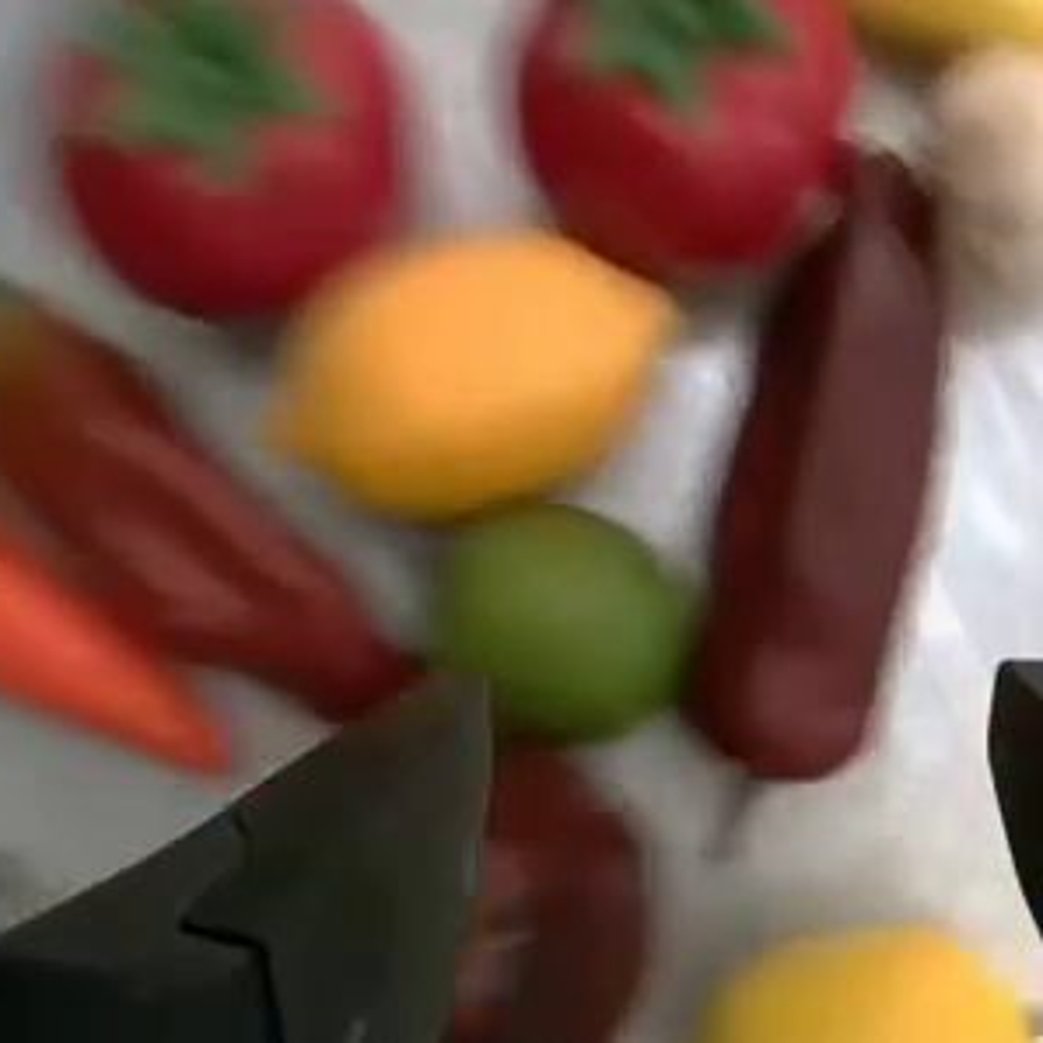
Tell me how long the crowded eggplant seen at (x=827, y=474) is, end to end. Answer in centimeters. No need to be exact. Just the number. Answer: 12
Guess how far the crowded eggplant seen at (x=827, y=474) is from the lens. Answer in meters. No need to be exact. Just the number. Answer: 0.21
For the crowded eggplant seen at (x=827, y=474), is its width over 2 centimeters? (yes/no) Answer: yes
